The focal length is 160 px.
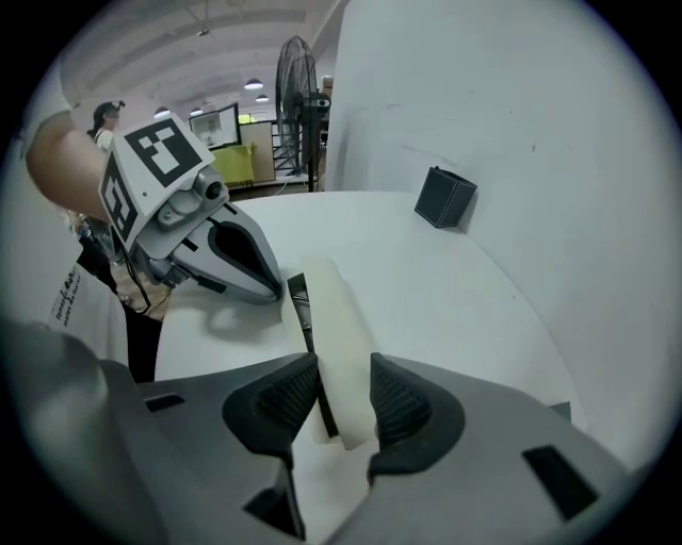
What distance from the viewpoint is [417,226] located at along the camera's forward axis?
336mm

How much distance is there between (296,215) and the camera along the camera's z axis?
0.319 m

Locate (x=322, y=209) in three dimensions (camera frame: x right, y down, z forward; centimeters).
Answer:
(-4.7, -14.6, 34.5)

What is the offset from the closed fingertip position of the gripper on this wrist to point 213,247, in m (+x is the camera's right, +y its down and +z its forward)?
(-0.109, -0.077, 0.014)

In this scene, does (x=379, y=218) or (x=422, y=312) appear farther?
(x=379, y=218)

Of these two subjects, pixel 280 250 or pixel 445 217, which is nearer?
pixel 280 250

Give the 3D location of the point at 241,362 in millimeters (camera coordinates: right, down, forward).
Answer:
(-103, 90, 136)

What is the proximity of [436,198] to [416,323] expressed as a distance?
0.962 feet

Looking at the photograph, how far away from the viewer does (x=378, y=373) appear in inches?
3.72

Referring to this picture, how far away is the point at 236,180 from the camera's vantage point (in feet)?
4.947

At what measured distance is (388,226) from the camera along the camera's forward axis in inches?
12.68

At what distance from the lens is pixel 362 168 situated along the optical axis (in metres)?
0.784

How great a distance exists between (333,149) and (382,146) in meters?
0.764

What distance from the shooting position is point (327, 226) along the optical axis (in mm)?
302

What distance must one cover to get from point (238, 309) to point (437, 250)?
34.1cm

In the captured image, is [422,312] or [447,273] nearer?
[422,312]

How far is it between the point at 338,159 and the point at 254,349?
1335 millimetres

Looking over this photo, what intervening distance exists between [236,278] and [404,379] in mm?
148

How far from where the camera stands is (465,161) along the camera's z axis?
295 millimetres

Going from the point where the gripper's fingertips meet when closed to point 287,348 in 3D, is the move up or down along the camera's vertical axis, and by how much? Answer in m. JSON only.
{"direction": "down", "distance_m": 0.023}

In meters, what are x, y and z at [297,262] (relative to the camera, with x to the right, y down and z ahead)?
(-0.067, -0.017, 0.233)

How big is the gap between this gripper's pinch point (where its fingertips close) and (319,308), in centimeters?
4.2

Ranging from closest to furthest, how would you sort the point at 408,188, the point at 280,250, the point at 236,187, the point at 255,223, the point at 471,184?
the point at 255,223 < the point at 280,250 < the point at 471,184 < the point at 408,188 < the point at 236,187

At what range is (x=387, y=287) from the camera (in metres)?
0.217

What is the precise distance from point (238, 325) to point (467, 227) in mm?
503

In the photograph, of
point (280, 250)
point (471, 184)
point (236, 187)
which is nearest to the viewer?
point (280, 250)

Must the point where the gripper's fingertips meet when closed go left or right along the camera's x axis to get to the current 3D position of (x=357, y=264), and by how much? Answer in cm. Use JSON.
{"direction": "right", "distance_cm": 2.8}
